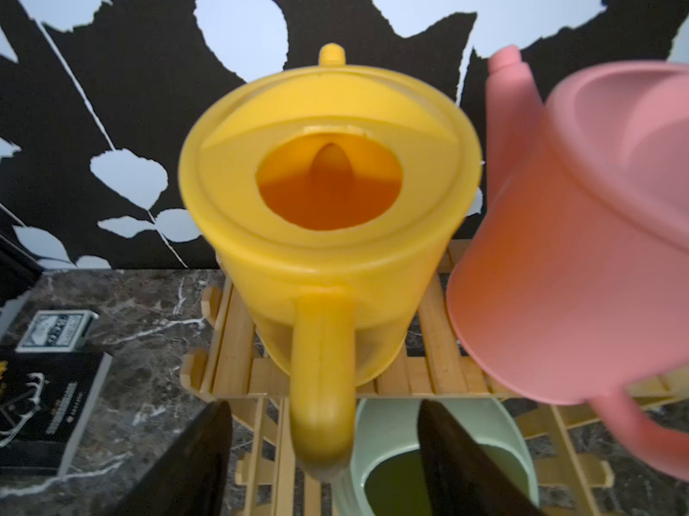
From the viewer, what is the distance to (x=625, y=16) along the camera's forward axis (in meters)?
0.28

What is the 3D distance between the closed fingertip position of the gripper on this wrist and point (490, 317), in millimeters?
95

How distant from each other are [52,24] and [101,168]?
6.38 inches

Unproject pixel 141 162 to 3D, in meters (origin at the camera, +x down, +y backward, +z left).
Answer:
(-0.119, -0.362, 0.271)

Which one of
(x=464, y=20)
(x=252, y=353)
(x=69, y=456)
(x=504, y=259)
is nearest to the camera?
(x=504, y=259)

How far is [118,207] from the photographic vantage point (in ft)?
1.37

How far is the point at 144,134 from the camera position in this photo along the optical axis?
33.3 centimetres

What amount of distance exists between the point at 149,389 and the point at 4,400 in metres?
0.20

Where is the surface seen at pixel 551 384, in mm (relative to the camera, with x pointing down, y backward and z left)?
(55, -143, -95)

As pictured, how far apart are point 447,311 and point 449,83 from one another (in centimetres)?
24.6

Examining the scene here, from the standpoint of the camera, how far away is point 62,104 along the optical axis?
29.9 cm

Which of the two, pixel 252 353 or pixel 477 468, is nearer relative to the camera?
pixel 477 468

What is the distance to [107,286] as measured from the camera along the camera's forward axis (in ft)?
1.67

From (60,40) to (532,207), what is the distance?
1.351 ft

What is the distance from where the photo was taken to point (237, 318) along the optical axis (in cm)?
17.9

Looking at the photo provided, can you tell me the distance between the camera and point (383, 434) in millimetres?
184

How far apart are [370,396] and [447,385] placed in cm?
4.2

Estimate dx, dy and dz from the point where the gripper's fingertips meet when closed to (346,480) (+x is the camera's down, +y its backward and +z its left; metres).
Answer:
(0.088, -0.096, -0.008)

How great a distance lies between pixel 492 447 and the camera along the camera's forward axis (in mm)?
189

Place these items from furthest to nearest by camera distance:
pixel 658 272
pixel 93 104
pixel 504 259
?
pixel 93 104
pixel 504 259
pixel 658 272

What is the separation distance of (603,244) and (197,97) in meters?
0.36

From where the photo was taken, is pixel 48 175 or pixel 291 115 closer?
pixel 291 115

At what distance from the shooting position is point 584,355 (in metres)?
0.12

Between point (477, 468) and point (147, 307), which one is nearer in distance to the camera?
point (477, 468)

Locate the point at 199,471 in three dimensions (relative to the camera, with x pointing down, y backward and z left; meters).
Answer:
(0.049, -0.070, 0.036)

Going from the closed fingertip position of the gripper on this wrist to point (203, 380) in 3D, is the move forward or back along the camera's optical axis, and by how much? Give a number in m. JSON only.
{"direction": "forward", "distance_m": 0.061}

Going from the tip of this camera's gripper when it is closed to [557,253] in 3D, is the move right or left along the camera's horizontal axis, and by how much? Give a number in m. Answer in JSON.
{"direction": "right", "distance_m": 0.079}
